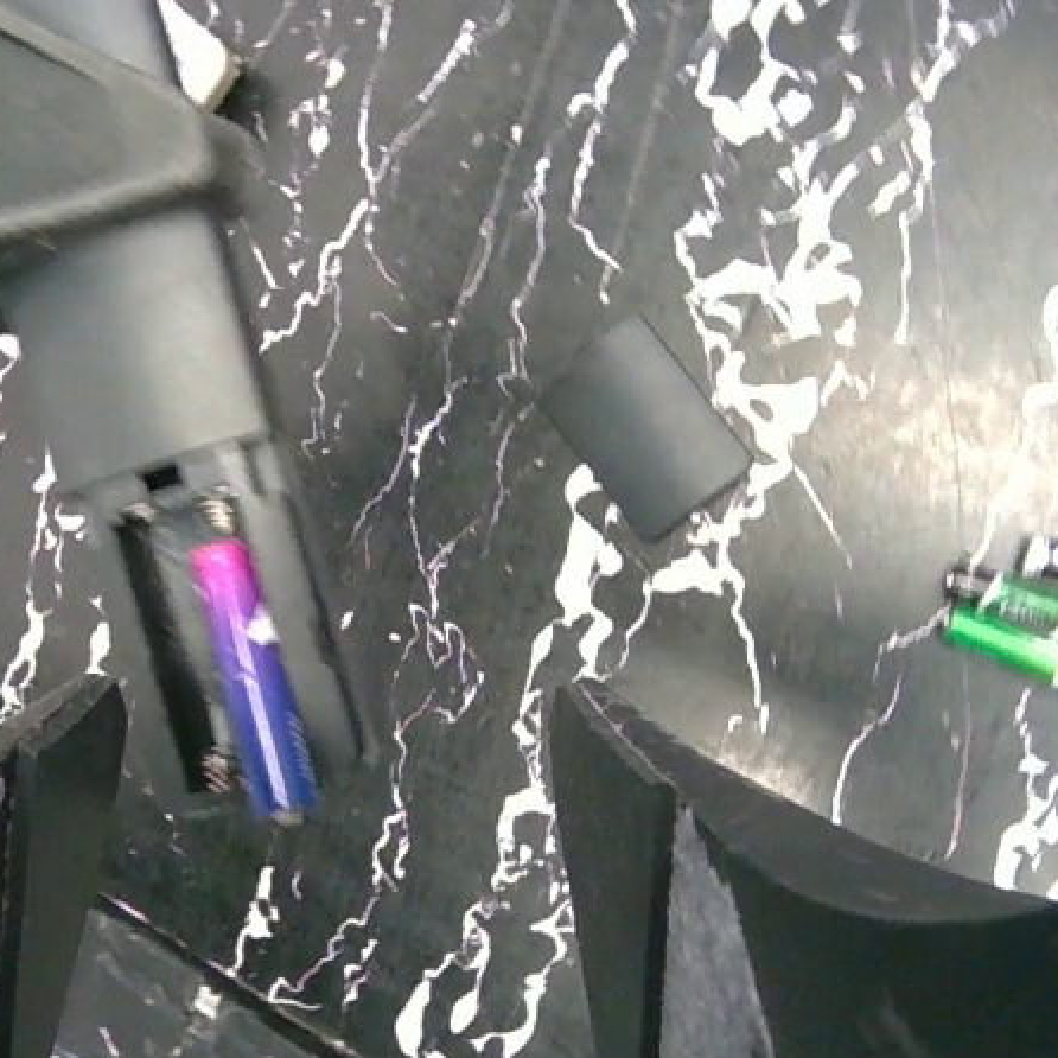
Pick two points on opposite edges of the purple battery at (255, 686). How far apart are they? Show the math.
Real size ≈ 4.4 cm
Edges: (218, 542), (291, 822)
Size in the image = sqrt((291 - 218)^2 + (822 - 542)^2) = 289 px
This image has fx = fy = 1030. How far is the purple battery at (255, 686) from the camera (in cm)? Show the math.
Depth = focal length * real size / size in the image = 1030 * 4.4 / 289 = 15.7 cm
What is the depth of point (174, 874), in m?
0.373
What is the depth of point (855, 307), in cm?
27.3
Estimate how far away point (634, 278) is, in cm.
29.8
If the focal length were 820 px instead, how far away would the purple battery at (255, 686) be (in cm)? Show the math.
Depth = focal length * real size / size in the image = 820 * 4.4 / 289 = 12.5 cm
